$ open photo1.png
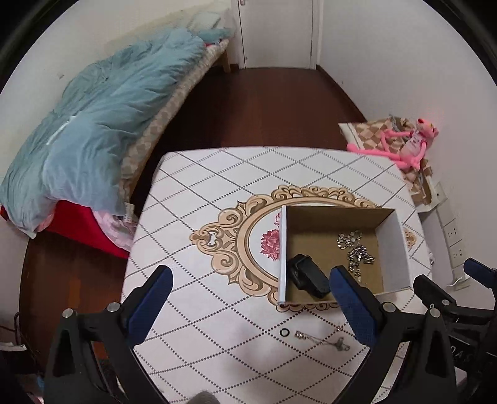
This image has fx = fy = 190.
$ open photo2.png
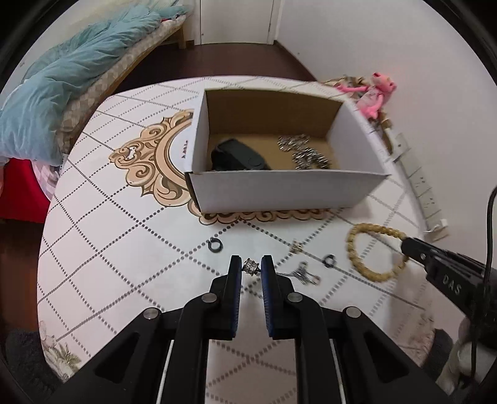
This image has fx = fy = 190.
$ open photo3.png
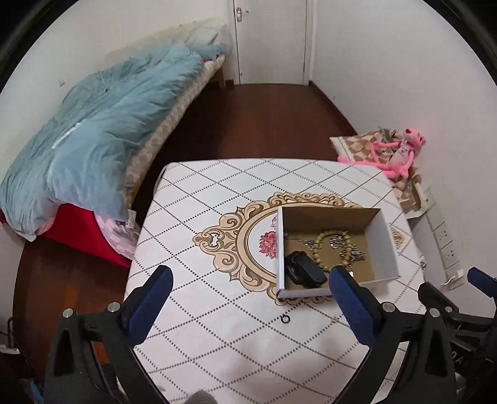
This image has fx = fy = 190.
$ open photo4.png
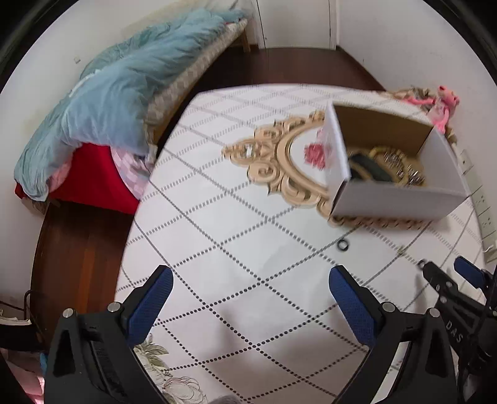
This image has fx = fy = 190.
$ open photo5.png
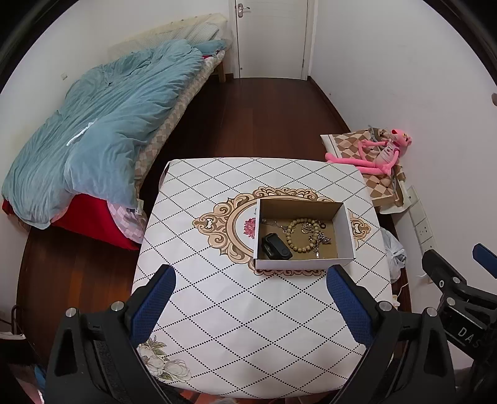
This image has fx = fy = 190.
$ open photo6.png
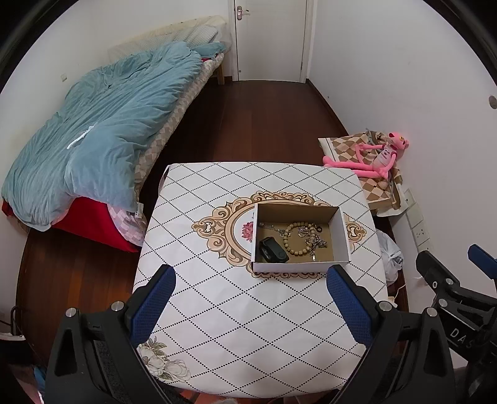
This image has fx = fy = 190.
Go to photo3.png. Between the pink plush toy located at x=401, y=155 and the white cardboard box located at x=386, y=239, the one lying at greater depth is the pink plush toy.
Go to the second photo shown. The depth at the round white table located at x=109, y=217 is 18cm.
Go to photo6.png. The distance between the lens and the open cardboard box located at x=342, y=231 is 35cm.
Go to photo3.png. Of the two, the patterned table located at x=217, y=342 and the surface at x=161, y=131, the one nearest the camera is the patterned table located at x=217, y=342.
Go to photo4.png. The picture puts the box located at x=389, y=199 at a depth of 15cm.
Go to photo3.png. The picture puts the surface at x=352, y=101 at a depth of 114cm.
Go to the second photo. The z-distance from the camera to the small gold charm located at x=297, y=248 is 18cm.
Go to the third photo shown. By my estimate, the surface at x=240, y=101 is 167cm from the camera.
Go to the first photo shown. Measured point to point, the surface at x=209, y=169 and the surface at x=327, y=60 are 207cm apart.
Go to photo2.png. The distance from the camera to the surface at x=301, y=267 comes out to 18cm.
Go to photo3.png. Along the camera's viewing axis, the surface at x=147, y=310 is 7cm out.
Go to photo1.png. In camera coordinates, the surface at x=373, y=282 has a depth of 24cm.
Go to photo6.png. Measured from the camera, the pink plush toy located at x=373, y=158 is 85cm away.
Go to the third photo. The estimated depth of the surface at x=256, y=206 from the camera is 37cm.
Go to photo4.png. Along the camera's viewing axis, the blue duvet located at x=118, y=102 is 28cm out.
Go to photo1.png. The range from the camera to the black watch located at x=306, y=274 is 21cm.
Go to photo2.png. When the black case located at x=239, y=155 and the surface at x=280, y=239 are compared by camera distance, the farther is the surface at x=280, y=239.
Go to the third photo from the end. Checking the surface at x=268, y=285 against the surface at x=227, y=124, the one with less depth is the surface at x=268, y=285.
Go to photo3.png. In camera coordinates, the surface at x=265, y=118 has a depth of 144cm.
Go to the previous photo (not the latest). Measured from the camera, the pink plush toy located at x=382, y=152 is 74cm away.
